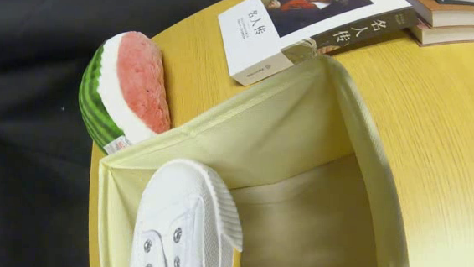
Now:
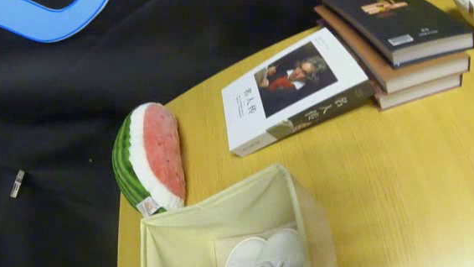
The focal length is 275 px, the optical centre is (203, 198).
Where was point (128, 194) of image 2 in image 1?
[97, 135]
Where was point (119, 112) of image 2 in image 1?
[94, 48]
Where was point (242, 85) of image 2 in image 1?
[245, 8]
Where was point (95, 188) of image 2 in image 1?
[70, 140]
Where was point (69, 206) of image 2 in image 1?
[39, 164]
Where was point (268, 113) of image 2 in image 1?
[282, 33]
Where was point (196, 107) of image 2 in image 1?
[186, 37]
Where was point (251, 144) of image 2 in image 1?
[259, 69]
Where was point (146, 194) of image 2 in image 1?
[118, 133]
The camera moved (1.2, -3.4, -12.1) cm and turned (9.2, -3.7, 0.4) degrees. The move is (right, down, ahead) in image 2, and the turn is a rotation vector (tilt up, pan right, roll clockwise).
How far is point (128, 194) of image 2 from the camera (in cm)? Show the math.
Match in image 1: (97, 135)
Lens distortion: too large to triangulate
Depth by eye ~ 54.5 cm
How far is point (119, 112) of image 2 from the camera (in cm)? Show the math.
Match in image 1: (94, 48)
Lens distortion: too large to triangulate
Depth by eye ~ 80.2 cm
